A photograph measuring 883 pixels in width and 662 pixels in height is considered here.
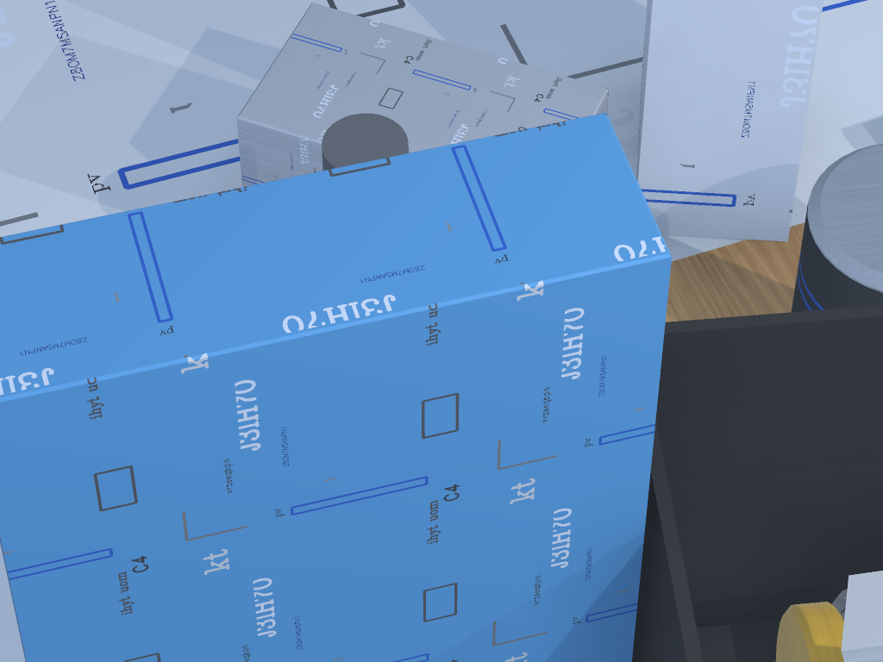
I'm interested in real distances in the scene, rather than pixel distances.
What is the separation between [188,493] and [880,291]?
314 mm

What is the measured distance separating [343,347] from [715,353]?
0.19 m

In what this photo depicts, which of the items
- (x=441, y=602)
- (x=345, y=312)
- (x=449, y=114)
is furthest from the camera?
(x=449, y=114)

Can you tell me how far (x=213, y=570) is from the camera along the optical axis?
751 millimetres

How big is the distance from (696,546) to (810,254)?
11.4 cm

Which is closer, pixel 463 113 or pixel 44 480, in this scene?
pixel 44 480

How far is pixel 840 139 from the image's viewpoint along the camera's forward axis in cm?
113.2

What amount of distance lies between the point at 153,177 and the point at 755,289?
25.1cm

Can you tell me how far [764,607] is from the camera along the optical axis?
38.04 inches

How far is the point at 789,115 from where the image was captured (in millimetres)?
1039

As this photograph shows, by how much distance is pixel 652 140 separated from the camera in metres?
1.06

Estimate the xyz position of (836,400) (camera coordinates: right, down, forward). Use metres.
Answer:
(0.128, 0.022, 0.877)

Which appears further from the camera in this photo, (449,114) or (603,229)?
(449,114)

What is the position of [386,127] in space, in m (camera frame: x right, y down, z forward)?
(-0.019, -0.071, 0.943)

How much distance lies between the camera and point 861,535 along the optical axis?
0.94 metres

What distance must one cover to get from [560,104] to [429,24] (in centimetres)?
15.3

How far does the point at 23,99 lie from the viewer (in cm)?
114.7

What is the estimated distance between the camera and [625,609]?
0.83 meters

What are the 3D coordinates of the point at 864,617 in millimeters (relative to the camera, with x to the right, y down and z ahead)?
(129, 87, 825)

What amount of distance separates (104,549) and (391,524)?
8.2cm

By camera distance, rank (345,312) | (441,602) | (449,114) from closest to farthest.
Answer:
(345,312), (441,602), (449,114)

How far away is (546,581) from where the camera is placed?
0.80 metres
